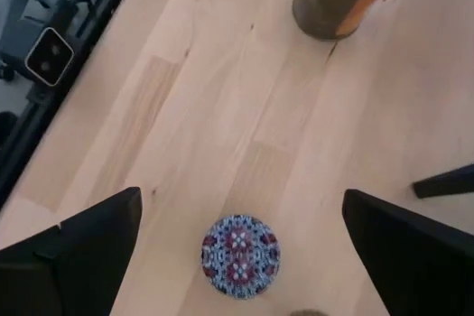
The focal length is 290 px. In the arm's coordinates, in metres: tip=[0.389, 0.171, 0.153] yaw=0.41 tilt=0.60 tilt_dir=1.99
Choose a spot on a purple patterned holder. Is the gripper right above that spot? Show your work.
Purple patterned holder: at (240, 253)
Going straight down, the gripper lands at: (232, 214)
Offset right in the image ≈ 0.006 m
Offset up in the image ≈ -0.030 m
Image right, in the arm's axes = (cos(yaw), sin(yaw)) = (cos(0.41), sin(0.41)) = (0.917, 0.399)
Image up, in the arm's axes = (-sin(yaw), cos(yaw)) = (-0.399, 0.917)
Move = offset right × image right + offset up × image up = 0.006 × (0.917, 0.399) + (-0.030) × (-0.399, 0.917) = (0.017, -0.025) m
Target = tip + move = (0.389, 0.171) + (0.017, -0.025) = (0.406, 0.146) m
Distance to move = √(0.017² + (-0.025)²) = 0.030 m
Lined up (within 0.02 m)? 0.030 ≥ 0.02, so no
